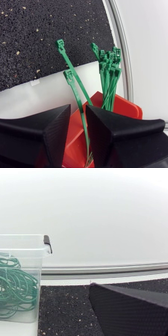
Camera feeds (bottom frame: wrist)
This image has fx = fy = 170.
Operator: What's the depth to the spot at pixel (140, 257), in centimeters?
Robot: about 72.4 cm
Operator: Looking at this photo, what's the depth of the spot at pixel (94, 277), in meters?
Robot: about 0.636 m
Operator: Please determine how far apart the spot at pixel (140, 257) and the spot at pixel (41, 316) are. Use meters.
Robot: about 0.518 m
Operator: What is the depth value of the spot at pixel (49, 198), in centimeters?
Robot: about 58.0 cm
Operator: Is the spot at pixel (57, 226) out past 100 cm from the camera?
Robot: no
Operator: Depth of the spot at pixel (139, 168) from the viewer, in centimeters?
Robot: about 63.4 cm
